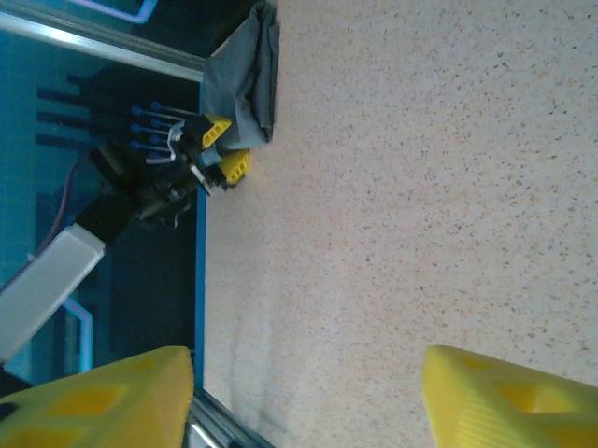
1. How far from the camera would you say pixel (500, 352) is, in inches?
Measured from the camera, pixel (500, 352) is 11.1 in away.
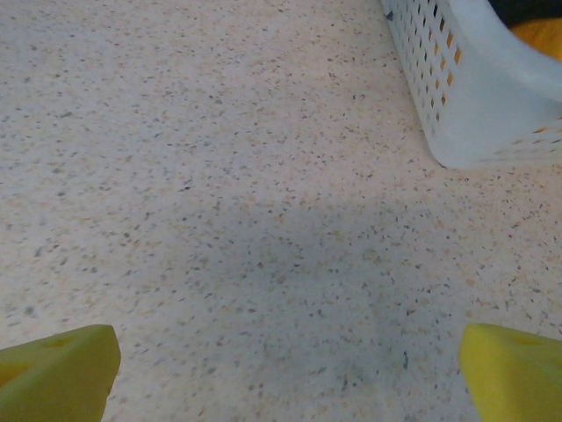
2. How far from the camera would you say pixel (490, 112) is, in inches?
Measured from the camera, pixel (490, 112) is 6.1 in away.
